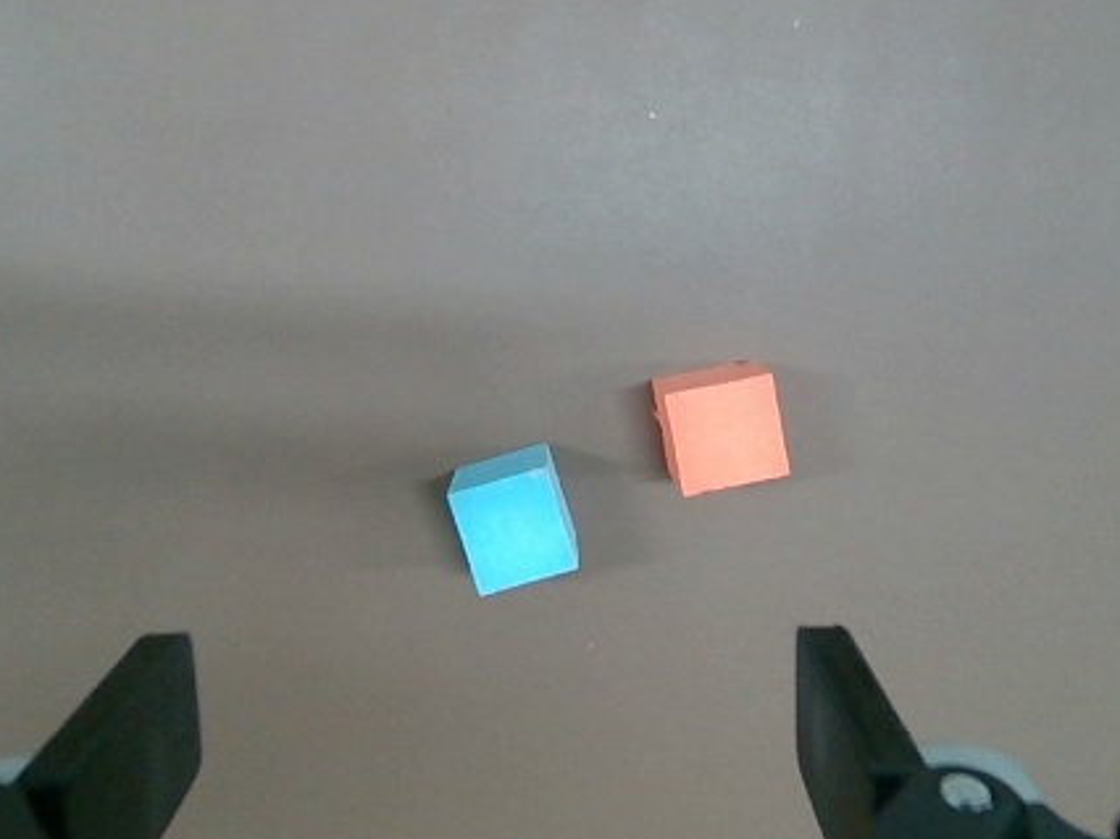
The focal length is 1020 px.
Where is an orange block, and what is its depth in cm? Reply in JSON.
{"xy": [721, 414], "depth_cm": 56.2}
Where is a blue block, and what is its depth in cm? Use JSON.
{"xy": [511, 511], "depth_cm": 56.6}
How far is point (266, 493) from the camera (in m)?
0.619
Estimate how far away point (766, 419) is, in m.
0.564
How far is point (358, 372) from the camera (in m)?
0.615
